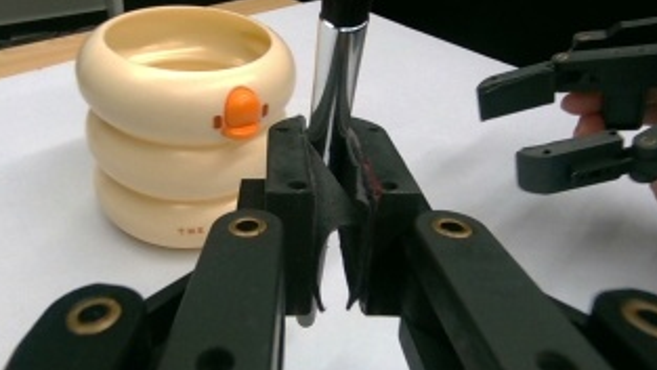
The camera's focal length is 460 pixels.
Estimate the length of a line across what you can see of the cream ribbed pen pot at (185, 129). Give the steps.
Real span ≈ 12.6 cm
Opposite edges: (185, 7), (185, 247)
Span in pixels = 247 − 7 = 240 px
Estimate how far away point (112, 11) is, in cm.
171.5
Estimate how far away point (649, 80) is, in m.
0.226
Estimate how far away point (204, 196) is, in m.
0.210
